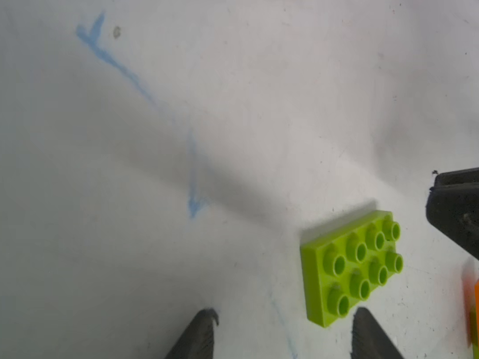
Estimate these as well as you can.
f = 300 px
In reality, the lime-green brick at <350, 260> is 1.4 inches wide.
From the lens, the lime-green brick at <350, 260> is about 5.3 inches away.
